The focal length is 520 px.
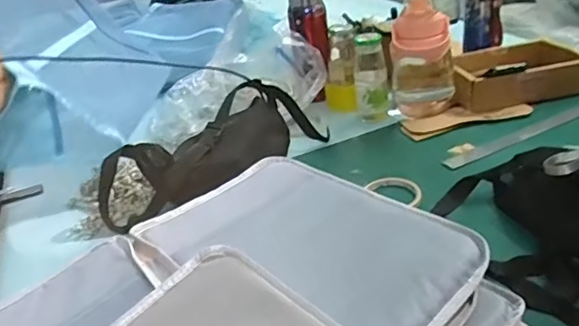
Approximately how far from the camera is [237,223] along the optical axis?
541 mm

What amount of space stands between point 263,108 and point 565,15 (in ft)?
4.824

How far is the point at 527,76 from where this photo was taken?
36.66 inches

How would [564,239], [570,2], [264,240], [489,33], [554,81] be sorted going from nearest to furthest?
1. [264,240]
2. [564,239]
3. [554,81]
4. [489,33]
5. [570,2]

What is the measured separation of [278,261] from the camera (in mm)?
493

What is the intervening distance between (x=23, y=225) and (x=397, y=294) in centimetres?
65.0

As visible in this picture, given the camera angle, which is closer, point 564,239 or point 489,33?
point 564,239

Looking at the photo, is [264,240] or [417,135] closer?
[264,240]

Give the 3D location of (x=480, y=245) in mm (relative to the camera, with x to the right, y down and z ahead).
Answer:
(178, 77, 488)

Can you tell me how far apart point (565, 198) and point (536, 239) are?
0.197ft

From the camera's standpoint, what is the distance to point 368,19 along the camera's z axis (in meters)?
1.132

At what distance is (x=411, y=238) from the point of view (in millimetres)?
499

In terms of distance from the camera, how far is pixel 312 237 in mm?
504

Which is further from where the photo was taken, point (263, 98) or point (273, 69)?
point (273, 69)

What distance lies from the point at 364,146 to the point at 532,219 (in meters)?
0.324

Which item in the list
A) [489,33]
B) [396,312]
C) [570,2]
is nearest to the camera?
[396,312]

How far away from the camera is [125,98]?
37.73 inches

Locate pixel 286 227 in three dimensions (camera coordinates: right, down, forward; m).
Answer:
(-0.003, 0.064, 0.518)

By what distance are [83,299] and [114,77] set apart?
541 mm

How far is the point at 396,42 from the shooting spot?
36.03 inches

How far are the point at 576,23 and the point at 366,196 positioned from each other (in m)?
1.712

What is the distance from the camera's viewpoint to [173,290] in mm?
453

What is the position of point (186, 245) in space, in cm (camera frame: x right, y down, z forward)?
(-10.4, 8.3, 52.9)
